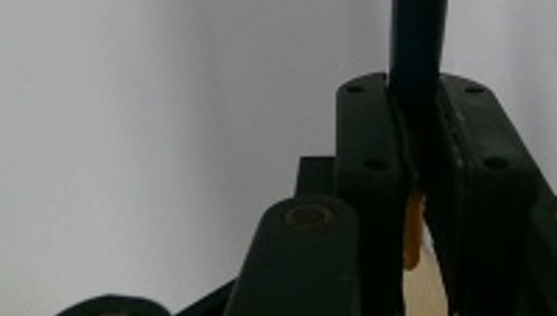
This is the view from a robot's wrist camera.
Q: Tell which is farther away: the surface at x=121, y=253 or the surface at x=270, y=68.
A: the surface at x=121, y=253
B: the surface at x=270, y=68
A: A: the surface at x=121, y=253
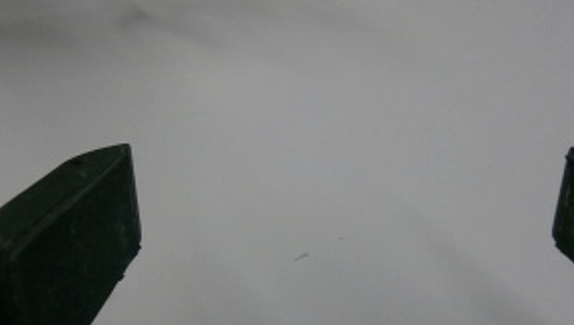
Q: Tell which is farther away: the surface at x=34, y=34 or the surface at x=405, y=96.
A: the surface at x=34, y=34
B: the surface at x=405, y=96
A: A: the surface at x=34, y=34
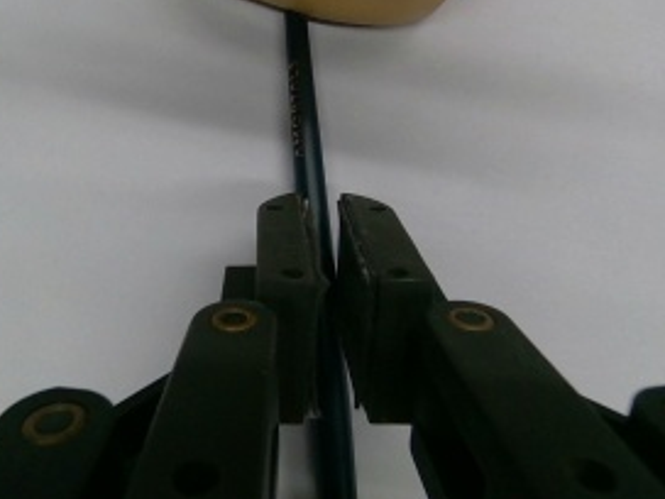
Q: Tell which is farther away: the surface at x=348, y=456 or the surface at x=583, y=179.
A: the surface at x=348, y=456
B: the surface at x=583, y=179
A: B: the surface at x=583, y=179
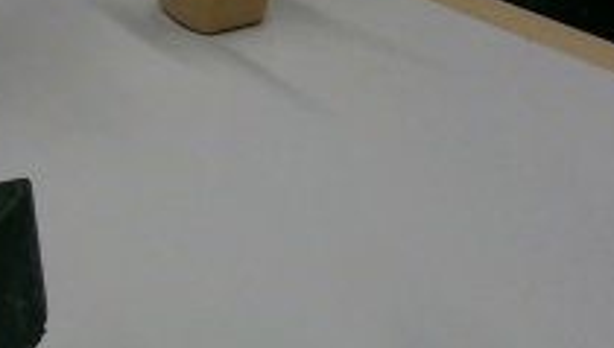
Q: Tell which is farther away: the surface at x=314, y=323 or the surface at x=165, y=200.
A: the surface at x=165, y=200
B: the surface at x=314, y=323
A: A: the surface at x=165, y=200
